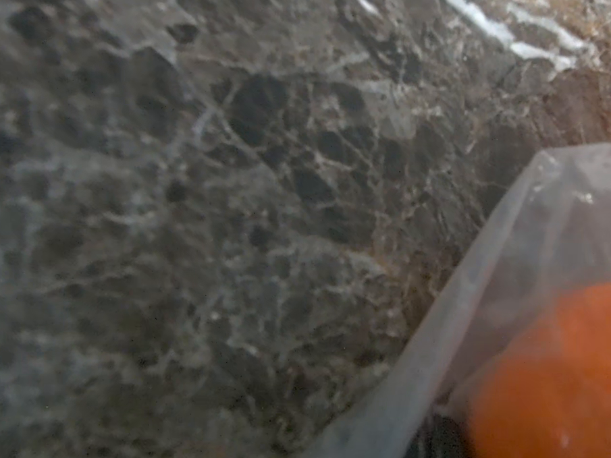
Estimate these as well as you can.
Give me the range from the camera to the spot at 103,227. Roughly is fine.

84 mm.

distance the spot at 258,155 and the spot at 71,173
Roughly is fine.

29 mm.

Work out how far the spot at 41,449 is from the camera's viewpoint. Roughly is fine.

83 mm.

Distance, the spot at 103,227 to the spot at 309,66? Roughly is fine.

46 mm.

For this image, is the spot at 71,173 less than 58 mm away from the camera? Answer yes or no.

No.

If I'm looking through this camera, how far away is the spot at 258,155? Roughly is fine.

92 mm.

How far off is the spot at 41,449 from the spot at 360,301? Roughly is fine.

54 mm.

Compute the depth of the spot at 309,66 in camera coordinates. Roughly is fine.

95 mm.

